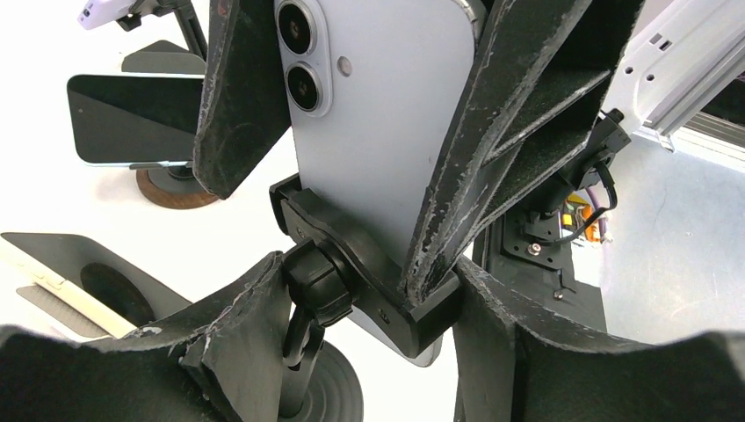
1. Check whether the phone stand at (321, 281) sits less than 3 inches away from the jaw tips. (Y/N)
Y.
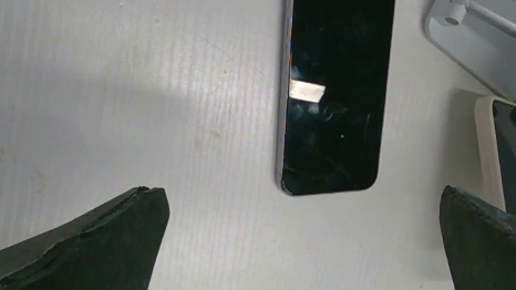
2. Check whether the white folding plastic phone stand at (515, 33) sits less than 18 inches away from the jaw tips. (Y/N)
Y.
